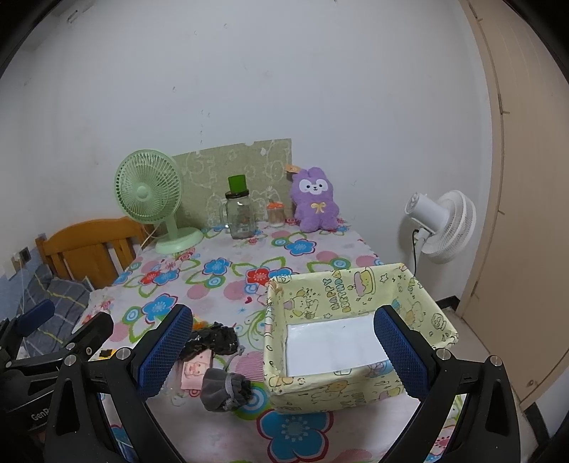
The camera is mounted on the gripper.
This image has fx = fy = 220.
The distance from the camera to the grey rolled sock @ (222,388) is 20.2 centimeters.
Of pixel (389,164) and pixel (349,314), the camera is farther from pixel (389,164).
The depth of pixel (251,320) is 34.7 centimeters.
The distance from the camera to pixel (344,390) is 16.2 centimeters.
